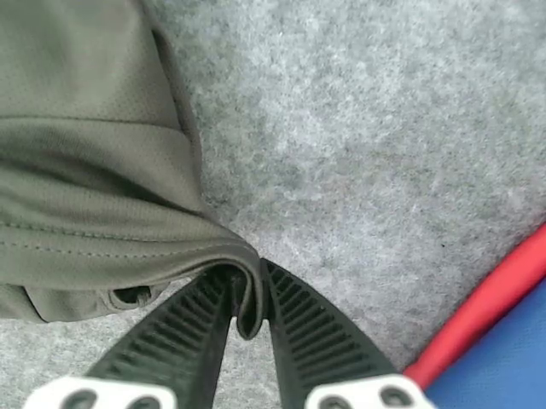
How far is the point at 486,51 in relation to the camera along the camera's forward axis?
0.501ft

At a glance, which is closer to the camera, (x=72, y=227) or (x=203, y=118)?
(x=72, y=227)

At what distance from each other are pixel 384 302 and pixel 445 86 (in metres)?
0.107

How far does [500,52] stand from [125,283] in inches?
6.42

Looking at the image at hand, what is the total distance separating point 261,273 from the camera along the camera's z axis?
124 mm

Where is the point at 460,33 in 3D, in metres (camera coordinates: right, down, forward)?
(0.069, -0.067, 0.150)

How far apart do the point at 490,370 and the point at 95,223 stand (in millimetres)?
173

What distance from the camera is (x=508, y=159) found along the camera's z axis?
169mm

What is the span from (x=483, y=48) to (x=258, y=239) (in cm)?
12.3

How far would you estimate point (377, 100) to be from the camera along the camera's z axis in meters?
0.159

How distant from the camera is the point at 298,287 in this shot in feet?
0.384

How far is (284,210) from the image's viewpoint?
17.5 cm

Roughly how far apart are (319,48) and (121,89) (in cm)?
7.5

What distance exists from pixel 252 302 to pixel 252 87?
8.5cm

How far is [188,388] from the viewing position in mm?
77

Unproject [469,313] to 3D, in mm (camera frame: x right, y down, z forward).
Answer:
(92, 53, 189)

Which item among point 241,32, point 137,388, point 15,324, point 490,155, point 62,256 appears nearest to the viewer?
point 137,388

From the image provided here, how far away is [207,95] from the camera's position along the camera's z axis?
156 millimetres

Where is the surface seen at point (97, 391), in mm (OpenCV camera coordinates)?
(-34, 34, 71)

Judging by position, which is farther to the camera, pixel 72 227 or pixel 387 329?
pixel 387 329

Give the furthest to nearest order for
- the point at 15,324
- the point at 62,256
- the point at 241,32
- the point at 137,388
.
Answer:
the point at 15,324 → the point at 241,32 → the point at 62,256 → the point at 137,388

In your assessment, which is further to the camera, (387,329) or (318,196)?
(387,329)

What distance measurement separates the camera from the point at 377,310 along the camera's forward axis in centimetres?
19.8
